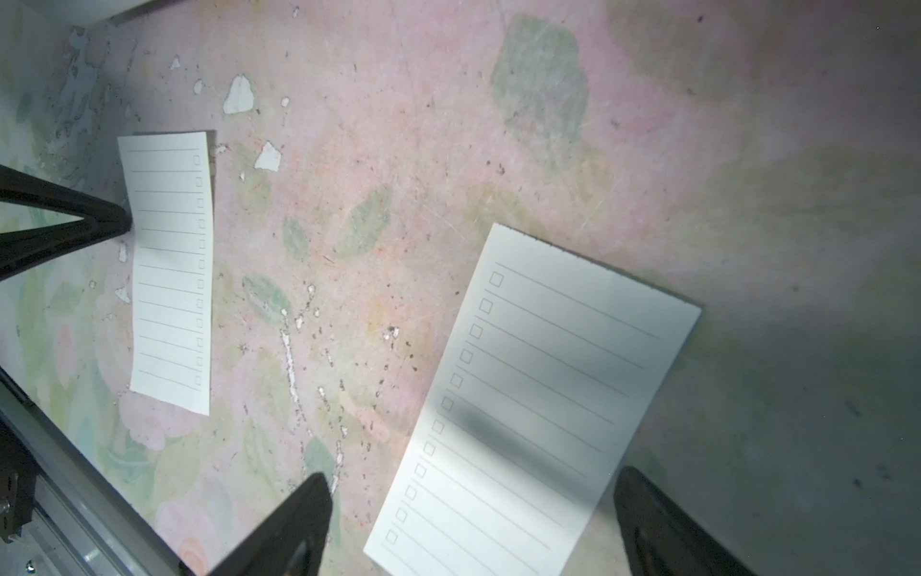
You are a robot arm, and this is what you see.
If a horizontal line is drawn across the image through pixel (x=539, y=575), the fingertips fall above it.
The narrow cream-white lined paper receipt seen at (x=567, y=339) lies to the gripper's right.
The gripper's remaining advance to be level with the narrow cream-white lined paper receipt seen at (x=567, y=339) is 3.1 cm.
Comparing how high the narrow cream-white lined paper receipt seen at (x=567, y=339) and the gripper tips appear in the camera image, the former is higher.
